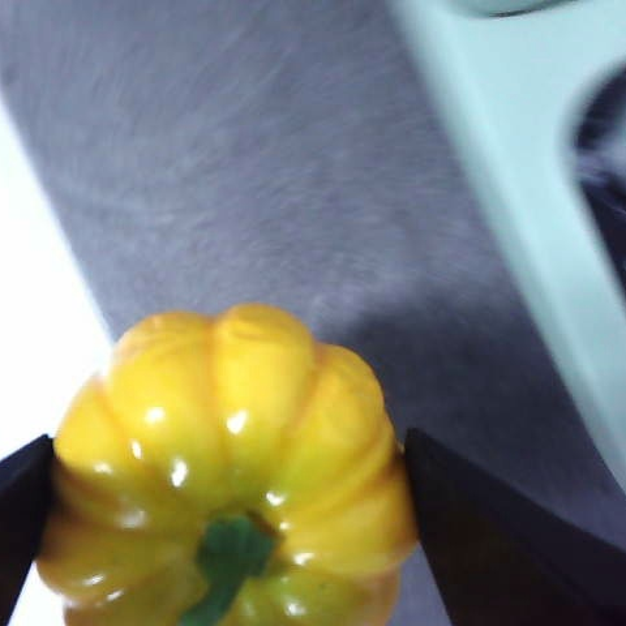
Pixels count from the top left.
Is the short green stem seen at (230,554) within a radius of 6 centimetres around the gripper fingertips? Yes.
